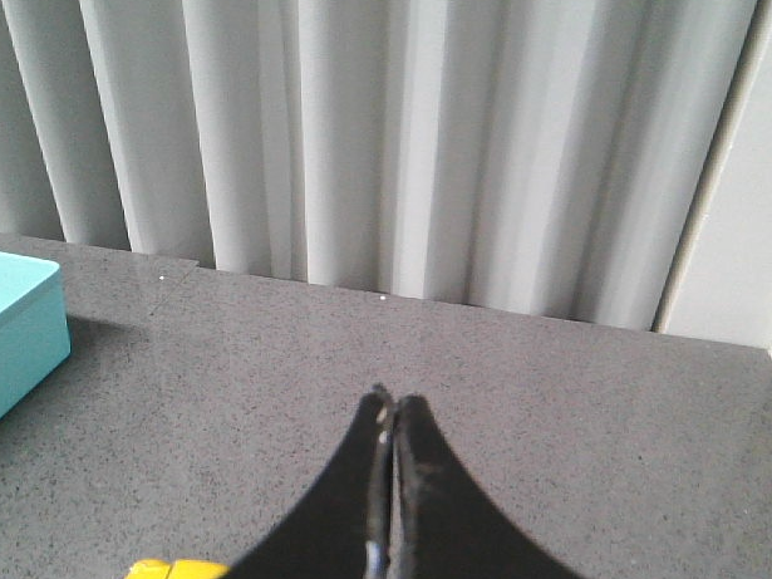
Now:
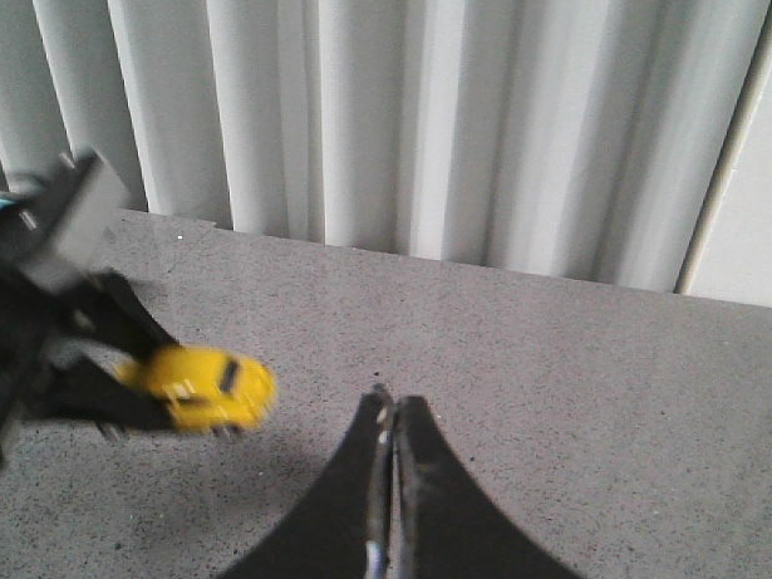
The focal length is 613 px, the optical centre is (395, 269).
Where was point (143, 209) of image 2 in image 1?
[125, 248]
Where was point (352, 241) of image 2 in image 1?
[334, 281]
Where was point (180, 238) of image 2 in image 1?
[162, 278]
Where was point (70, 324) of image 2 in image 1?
moved
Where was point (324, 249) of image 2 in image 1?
[307, 288]
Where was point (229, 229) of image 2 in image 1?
[211, 268]
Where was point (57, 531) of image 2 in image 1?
out of view
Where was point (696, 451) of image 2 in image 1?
[672, 497]
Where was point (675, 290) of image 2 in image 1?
[652, 329]
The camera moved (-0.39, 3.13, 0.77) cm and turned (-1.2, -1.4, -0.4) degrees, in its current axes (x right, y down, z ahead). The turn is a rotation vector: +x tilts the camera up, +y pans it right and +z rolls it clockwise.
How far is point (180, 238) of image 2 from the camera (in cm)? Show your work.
In image 1: (162, 278)
Lens distortion: small
Without the rotation = (162, 278) rotated by (1.2, 1.4, 0.4) degrees = (179, 264)
Disparity in y = 264 − 238 = 26 px
Pixels from centre = 264 − 269 = -5 px
Depth = (focal length × move down − pixels from centre × move ahead) ÷ disparity = (613 × 3.13 − (-5) × 0.77) ÷ 26 = (1918.69 − (-3.85)) ÷ 26 = 1922.54 ÷ 26 = 73.9 cm
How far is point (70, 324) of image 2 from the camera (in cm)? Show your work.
In image 1: it moved, so can't triangulate
Depth ≈ 31.6 cm
